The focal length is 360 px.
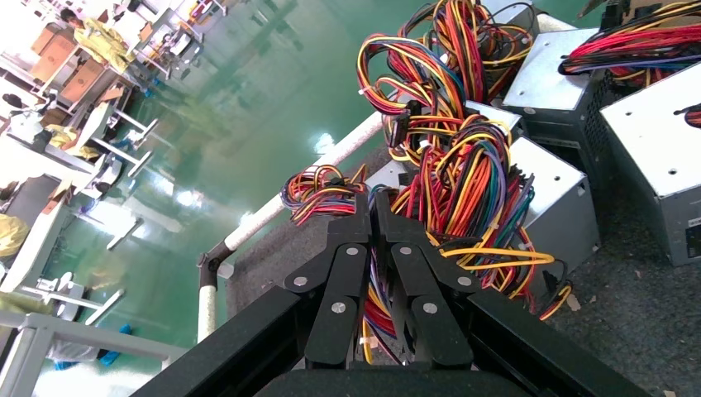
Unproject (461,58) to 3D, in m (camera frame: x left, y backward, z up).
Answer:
(-0.103, -0.334, 0.135)

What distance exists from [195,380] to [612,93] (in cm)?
36.2

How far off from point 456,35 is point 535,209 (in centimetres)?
18.3

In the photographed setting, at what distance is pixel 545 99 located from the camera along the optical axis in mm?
292

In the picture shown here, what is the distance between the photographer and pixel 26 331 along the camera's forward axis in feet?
2.096

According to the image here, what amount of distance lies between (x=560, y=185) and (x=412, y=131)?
0.417 ft

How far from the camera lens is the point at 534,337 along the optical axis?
0.085 meters

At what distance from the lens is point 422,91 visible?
1.053 ft

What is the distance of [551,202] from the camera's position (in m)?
0.244

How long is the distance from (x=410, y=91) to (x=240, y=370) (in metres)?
0.299

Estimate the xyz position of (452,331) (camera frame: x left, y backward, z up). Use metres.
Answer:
(-0.024, -0.086, -0.031)

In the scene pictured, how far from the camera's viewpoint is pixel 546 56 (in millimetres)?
312

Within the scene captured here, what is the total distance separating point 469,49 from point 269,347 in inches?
12.85

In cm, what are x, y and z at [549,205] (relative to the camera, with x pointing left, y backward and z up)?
(-13.5, -24.4, -0.2)

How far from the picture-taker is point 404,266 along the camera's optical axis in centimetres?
11.4

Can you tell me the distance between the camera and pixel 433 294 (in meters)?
0.100

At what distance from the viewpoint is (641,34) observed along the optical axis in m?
0.255
